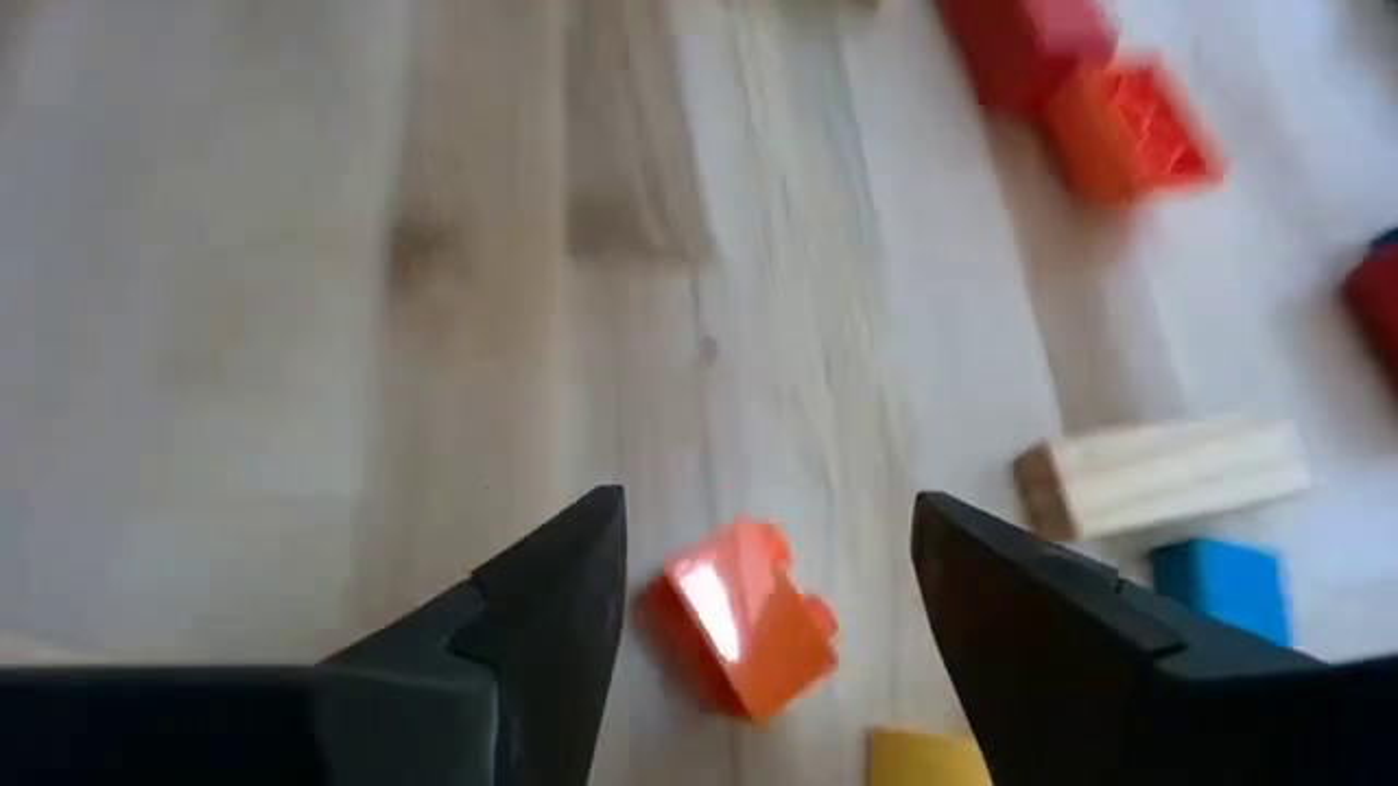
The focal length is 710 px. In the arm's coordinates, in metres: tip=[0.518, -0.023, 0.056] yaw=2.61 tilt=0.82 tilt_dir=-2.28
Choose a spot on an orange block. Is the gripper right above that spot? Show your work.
Orange block: at (745, 632)
Spot straight below the gripper: (724, 567)
Offset right in the image ~ 0.004 m
Offset up in the image ~ -0.013 m
Image right, in the arm's axes = (cos(yaw), sin(yaw)) = (cos(2.61), sin(2.61)) = (-0.862, 0.507)
Image up, in the arm's axes = (-sin(yaw), cos(yaw)) = (-0.507, -0.862)
Move = offset right * image right + offset up * image up = 0.004 * (-0.862, 0.507) + (-0.013) * (-0.507, -0.862) = (0.003, 0.013) m
Target = tip + move = (0.518, -0.023) + (0.003, 0.013) = (0.521, -0.010) m
Length of the move = sqrt(0.003**2 + 0.013**2) = 0.013 m
Lined up (within 0.02 m)? 0.013 < 0.02, so yes
